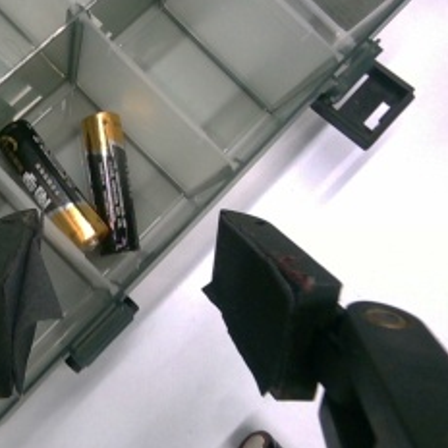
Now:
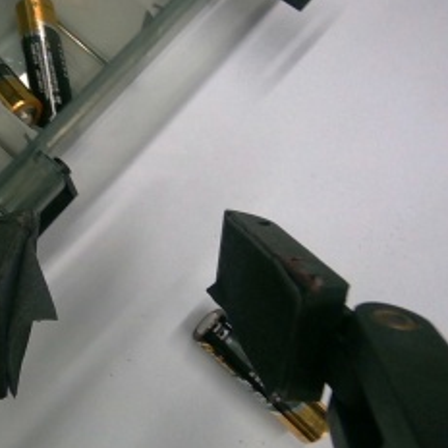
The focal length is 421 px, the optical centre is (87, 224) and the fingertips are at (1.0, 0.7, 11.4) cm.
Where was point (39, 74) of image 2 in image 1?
[106, 195]
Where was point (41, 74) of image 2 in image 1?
[108, 195]
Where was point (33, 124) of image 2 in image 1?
[99, 250]
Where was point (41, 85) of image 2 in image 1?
[107, 207]
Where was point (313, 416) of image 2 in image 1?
out of view
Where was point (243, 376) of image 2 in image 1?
out of view
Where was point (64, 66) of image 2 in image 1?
[130, 185]
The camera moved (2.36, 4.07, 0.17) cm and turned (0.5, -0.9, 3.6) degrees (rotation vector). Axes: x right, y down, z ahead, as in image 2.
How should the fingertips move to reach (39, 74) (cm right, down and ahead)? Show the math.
Match in image 1: (106, 195)
Lens distortion: small
With the camera's turn undone = (106, 195) rotated by (-0.5, 0.9, -3.6) degrees = (111, 197)
Parallax in y = 197 - 74 = 123 px
Pixels from centre = 197 - 224 = -27 px
Depth = (focal length * move down - pixels from centre * move ahead) / parallax = (421 * 4.07 - (-27) * 0.17) / 123 = (1713.47 - (-4.59)) / 123 = 1718.06 / 123 = 14.0 cm
Right of the camera = (x - centre x) * depth / focal length = (39 - 87) * 14.0 / 421 = -1.6 cm
Down from the camera = (y - centre y) * depth / focal length = (74 - 224) * 14.0 / 421 = -5.0 cm
Offset = (right, down, depth) - fingertips = (-1.6, -5.0, 14.0) - (1.0, 0.7, 11.4) = (-2.6, -5.7, 2.6) cm
Would closing now pinch that exact spot? no
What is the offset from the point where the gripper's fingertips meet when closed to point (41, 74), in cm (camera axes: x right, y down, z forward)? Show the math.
Match in image 1: (108, 195)
Lens distortion: small
With the camera's turn undone = (108, 195) rotated by (-0.5, 0.9, -3.6) degrees = (113, 197)
Parallax in y = 197 - 74 = 123 px
Pixels from centre = 197 - 224 = -27 px
Depth = (focal length * move down - pixels from centre * move ahead) / parallax = (421 * 4.07 - (-27) * 0.17) / 123 = (1713.47 - (-4.59)) / 123 = 1718.06 / 123 = 14.0 cm
Right of the camera = (x - centre x) * depth / focal length = (41 - 87) * 14.0 / 421 = -1.5 cm
Down from the camera = (y - centre y) * depth / focal length = (74 - 224) * 14.0 / 421 = -5.0 cm
Offset = (right, down, depth) - fingertips = (-1.5, -5.0, 14.0) - (1.0, 0.7, 11.4) = (-2.5, -5.7, 2.6) cm
Would closing now pinch that exact spot? no
